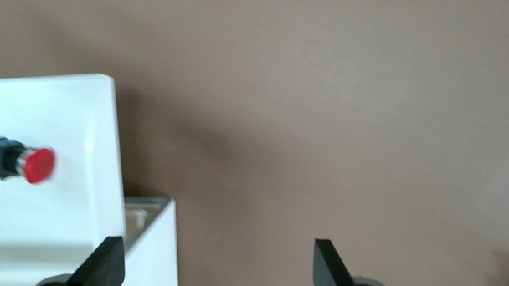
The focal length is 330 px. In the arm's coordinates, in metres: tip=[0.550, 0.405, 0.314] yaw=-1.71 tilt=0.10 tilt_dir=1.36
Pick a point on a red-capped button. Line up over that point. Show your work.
Red-capped button: pixel (38, 165)
Where the gripper would land: (256, 146)
Gap right in the picture ≈ -0.218 m
Gap up in the picture ≈ 0.007 m, after correcting for the viewing angle (in raw pixels, the point is below the landing spot)
Picture right, in the arm's axes = (cos(yaw), sin(yaw)) = (cos(-1.71), sin(-1.71)) = (-0.139, -0.990)
Picture up, in the arm's axes = (-sin(yaw), cos(yaw)) = (0.990, -0.139)
Move = gap right × picture right + gap up × picture up = -0.218 × (-0.139, -0.990) + 0.007 × (0.990, -0.139) = (0.037, 0.215) m
Goal = tip + move = (0.550, 0.405) + (0.037, 0.215) = (0.587, 0.620) m
Distance to move = √(0.037² + 0.215²) = 0.218 m
Lined up before the move (within 0.02 m)? 0.218 ≥ 0.02, so no
